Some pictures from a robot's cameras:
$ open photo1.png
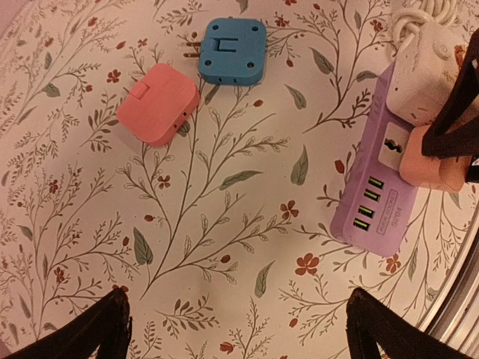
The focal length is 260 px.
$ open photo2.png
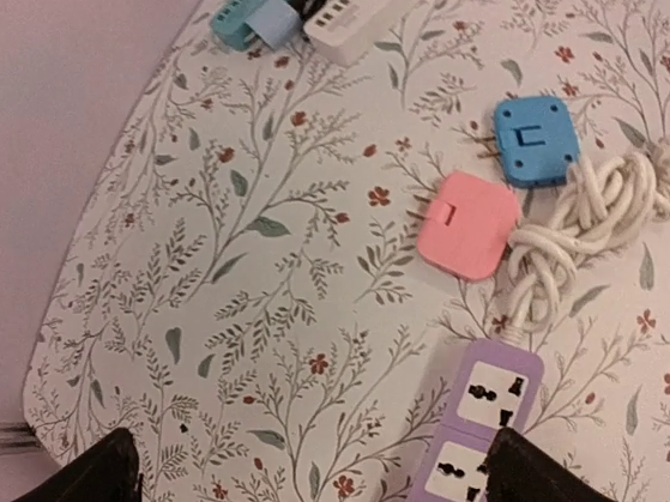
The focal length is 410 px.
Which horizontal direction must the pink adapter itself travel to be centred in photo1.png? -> right
